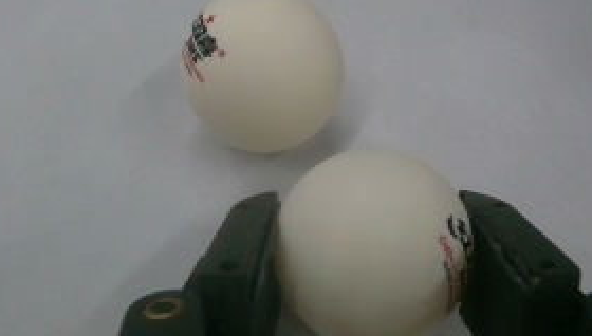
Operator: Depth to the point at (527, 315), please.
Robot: roughly 0.063 meters
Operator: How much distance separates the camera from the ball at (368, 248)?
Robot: roughly 0.066 meters
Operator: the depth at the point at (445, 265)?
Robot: roughly 0.067 meters
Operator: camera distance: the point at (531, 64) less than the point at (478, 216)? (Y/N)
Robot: N
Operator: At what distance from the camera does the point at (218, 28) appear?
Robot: roughly 0.102 meters
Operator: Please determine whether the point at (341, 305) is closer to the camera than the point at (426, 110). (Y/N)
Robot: Y
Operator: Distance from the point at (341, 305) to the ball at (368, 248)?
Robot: roughly 0.010 meters
